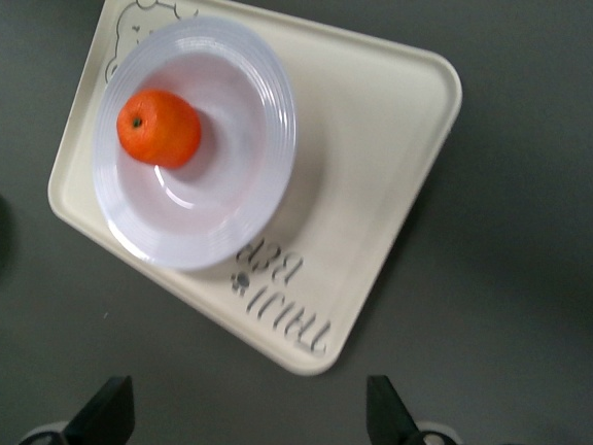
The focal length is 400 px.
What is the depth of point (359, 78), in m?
0.324
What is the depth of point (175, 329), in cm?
39.9
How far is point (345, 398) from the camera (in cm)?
32.8
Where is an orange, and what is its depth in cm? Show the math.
Pixel: (159, 128)
Opposite edges: (118, 120), (200, 135)
Apparent size = sqrt((200 - 118)**2 + (135 - 120)**2) = 83 px
Real size ~ 7.1 cm
Depth = focal length * real size / apparent size = 400 * 7.1 / 83 = 34.2 cm
